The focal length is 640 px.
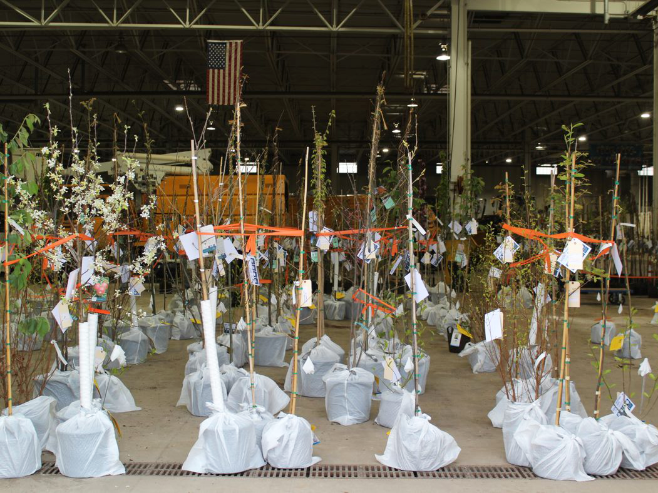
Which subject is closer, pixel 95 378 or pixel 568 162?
pixel 568 162

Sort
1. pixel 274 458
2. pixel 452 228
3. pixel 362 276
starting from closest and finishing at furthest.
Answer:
pixel 274 458
pixel 362 276
pixel 452 228

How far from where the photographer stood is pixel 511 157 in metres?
28.7

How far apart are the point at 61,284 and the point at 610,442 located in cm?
324

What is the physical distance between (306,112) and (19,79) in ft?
31.3

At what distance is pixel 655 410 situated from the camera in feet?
13.7

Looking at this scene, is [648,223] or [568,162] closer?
[568,162]

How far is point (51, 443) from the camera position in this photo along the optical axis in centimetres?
325

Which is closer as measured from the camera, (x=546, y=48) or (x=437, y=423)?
(x=437, y=423)

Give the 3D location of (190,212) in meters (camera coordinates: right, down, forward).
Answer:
(-1.83, -0.45, 8.48)

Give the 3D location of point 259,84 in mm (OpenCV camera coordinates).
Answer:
(-1931, -4516, 17831)

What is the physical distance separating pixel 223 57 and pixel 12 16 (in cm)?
567

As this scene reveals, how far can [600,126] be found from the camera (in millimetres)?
23595

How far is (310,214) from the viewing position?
511 cm

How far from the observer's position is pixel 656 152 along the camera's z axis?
12.2 metres

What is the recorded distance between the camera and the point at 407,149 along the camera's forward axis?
3.90 m

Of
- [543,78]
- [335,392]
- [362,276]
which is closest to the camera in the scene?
[335,392]

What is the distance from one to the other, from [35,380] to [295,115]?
17875 millimetres

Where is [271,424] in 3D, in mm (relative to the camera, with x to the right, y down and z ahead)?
(-278, 861, 3102)

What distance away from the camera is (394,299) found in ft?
15.6

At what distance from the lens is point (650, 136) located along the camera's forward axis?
25.0 m

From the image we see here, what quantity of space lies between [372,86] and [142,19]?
718 centimetres

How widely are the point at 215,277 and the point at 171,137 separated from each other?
19865 mm
